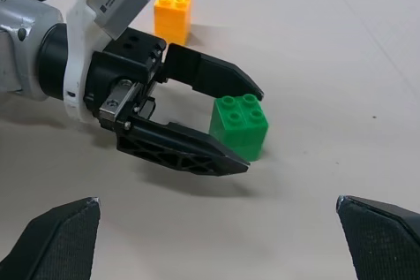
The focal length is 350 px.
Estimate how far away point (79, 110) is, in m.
0.208
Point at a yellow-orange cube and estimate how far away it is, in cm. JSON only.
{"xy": [172, 14], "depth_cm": 31.0}
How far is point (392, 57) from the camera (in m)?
0.359
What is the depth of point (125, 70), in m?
0.202
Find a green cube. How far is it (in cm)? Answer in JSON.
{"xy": [238, 124], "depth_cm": 22.4}
